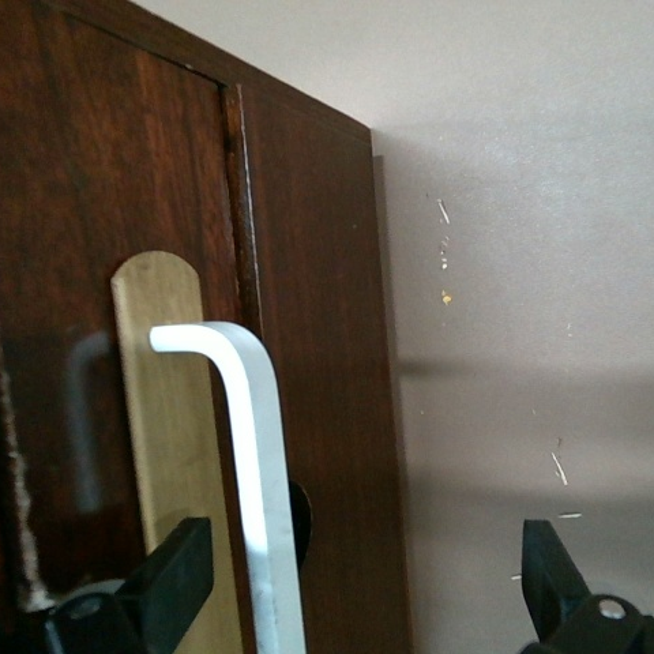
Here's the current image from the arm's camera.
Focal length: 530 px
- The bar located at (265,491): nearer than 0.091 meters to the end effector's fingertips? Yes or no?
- yes
